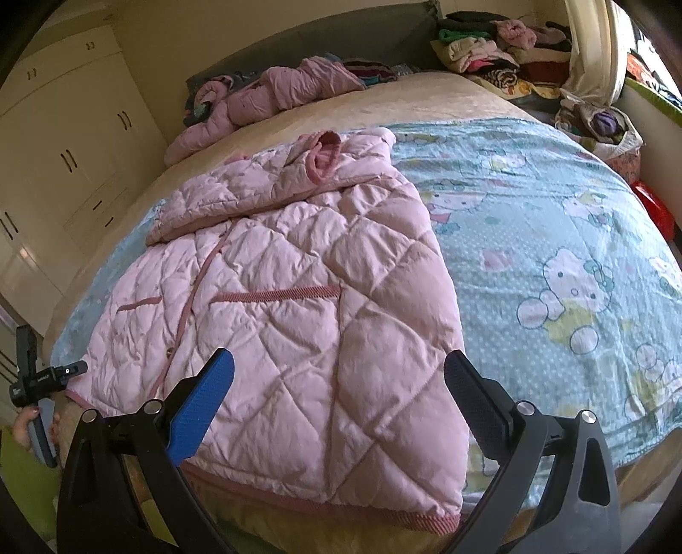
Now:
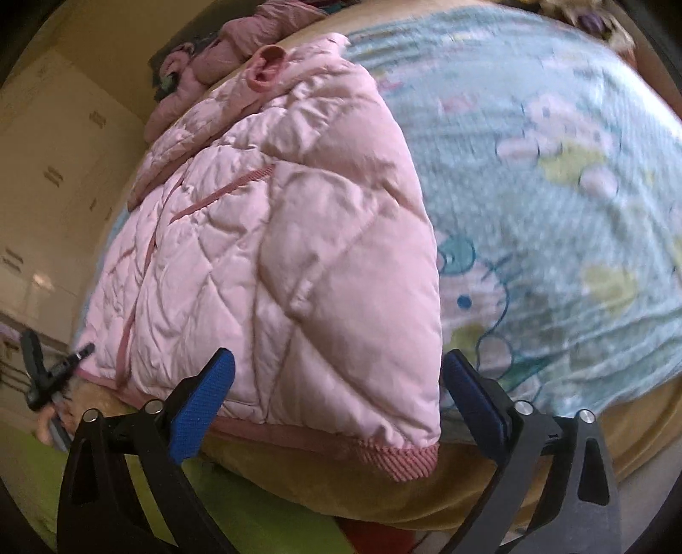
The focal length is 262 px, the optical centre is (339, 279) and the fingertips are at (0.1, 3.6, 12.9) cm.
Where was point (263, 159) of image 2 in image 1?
[328, 275]
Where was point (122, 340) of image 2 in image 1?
[141, 392]
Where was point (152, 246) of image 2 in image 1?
[187, 310]
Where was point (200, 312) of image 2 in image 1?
[276, 415]
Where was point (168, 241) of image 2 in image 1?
[219, 322]
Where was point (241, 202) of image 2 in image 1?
[313, 320]
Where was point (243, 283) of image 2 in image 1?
[320, 400]
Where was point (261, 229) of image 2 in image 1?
[332, 352]
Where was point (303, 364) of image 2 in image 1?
[385, 471]
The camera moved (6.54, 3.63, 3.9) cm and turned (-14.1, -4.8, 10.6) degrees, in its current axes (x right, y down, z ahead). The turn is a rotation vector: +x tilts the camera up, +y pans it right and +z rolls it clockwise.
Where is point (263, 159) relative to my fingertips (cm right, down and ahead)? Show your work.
Same point in image 1: (328, 275)
Lens distortion: too large to triangulate
Estimated depth ~ 18.4 cm
Right of the camera ~ -5.9 cm
Down from the camera ~ -9.4 cm
Offset = (right, down, depth) - fingertips = (-5.9, -9.4, 18.4) - (0.1, 3.6, 12.9) = (-6.0, -13.0, 5.5) cm
Between the fingers? no
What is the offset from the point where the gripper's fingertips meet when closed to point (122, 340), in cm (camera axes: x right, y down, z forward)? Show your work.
Same point in image 1: (141, 392)
Lens distortion: too large to triangulate
Estimated depth ~ 20.4 cm
Right of the camera ~ -23.4 cm
Down from the camera ~ 6.5 cm
Offset = (right, down, depth) - fingertips = (-23.4, 6.5, 20.4) - (0.1, 3.6, 12.9) = (-23.5, 2.9, 7.5) cm
Between the fingers? no
